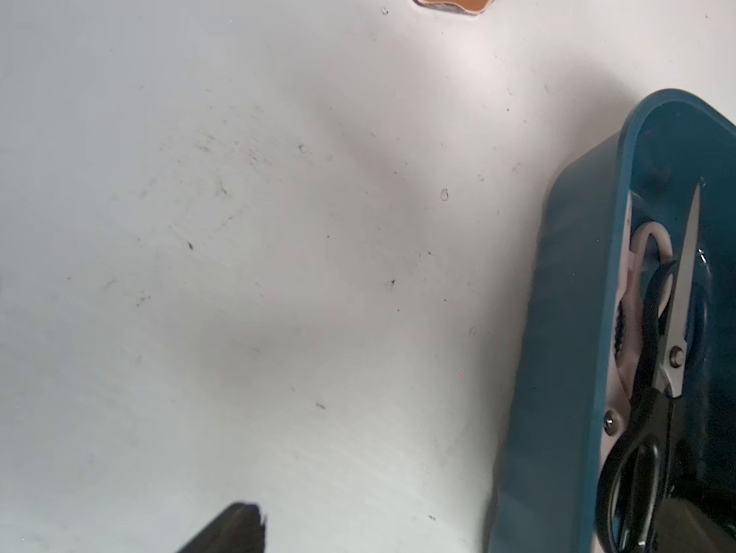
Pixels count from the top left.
Say which is more distant from the camera: pixel (373, 325) or the storage box near (560, 364).
pixel (373, 325)
Could you tell me how far apart pixel (494, 242) and the storage box near (560, 364) really are (inches)? Roughly is fine.
approximately 3 inches
Say the depth of pixel (498, 231). I need it in inches. Roughly is fine.
approximately 8 inches
I'd like to know which is nearer the camera: pixel (435, 501) or pixel (732, 260).
pixel (435, 501)
farther from camera: pixel (464, 58) than pixel (239, 544)? (Y/N)
Y
